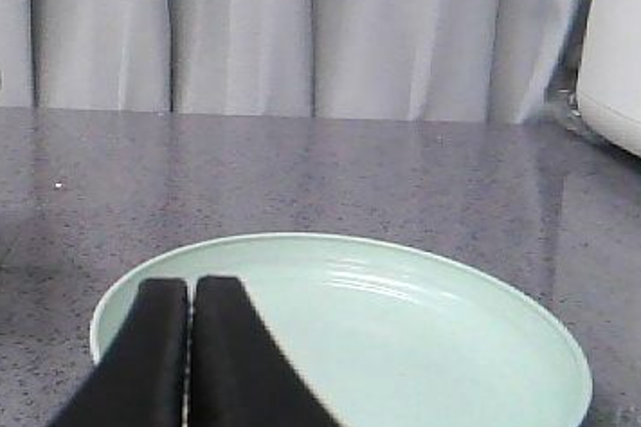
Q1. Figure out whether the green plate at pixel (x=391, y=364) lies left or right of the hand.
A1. right

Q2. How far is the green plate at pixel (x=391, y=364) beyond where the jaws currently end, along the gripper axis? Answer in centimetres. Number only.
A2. 22.0

